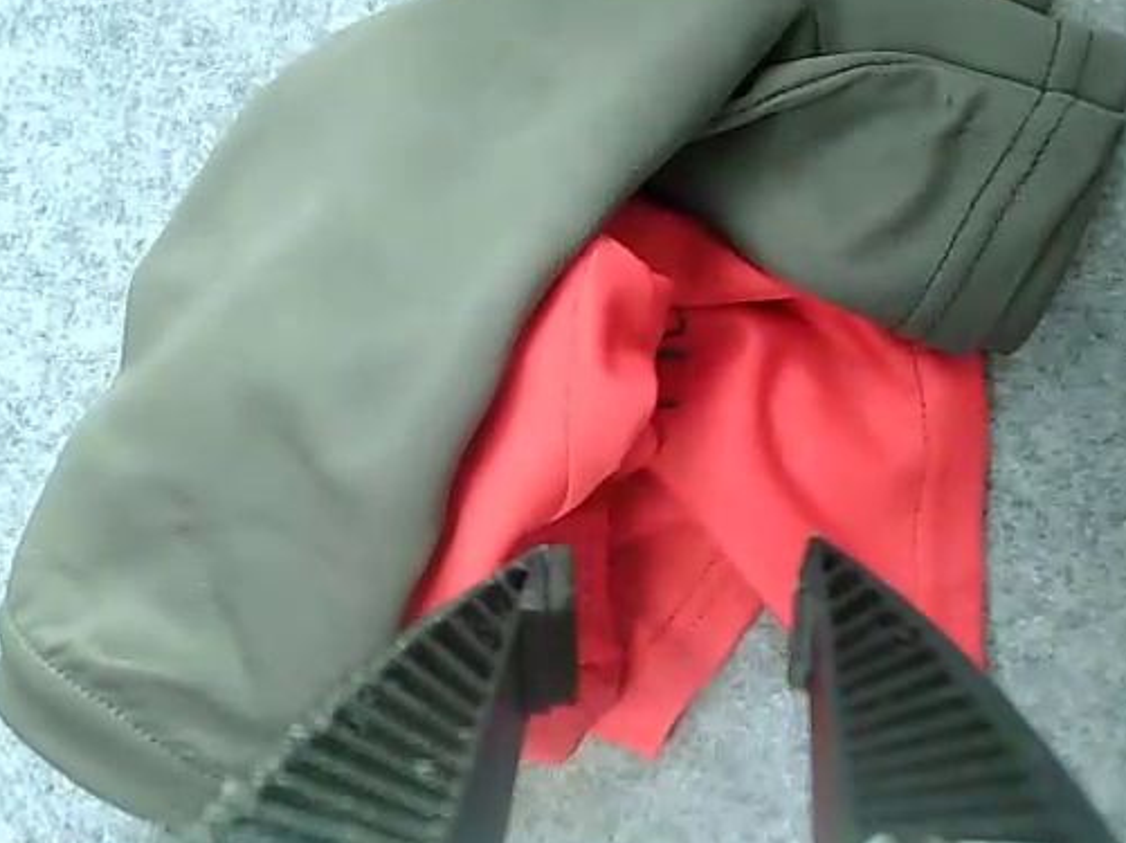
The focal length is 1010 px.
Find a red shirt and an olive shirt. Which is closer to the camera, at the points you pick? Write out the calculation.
Red shirt: pixel (819, 446), depth ~ 23.5 cm
Olive shirt: pixel (371, 243), depth ~ 19.8 cm
Depths: 19.8 < 23.5
Answer: olive shirt
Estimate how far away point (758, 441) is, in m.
0.23
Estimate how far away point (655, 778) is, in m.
0.26
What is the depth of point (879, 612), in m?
0.11
